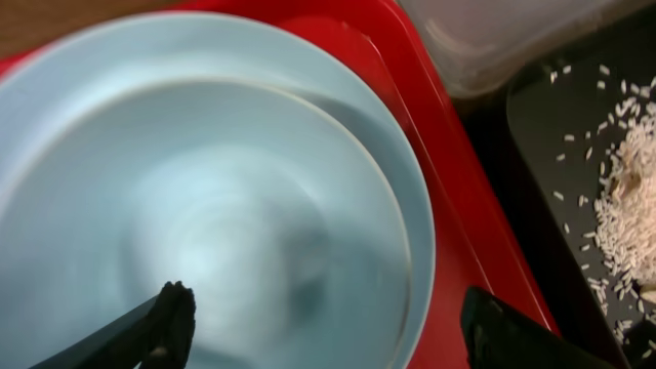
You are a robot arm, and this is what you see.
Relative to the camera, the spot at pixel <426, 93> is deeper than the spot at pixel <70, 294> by 3 centimeters.
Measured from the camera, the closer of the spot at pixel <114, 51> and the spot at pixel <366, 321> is the spot at pixel <114, 51>.
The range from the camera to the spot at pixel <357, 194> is 15 centimeters.
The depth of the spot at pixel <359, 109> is 14 centimeters.
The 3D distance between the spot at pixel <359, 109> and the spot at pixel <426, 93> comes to 4 centimeters.
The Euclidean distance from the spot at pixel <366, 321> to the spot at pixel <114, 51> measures 15 centimeters.
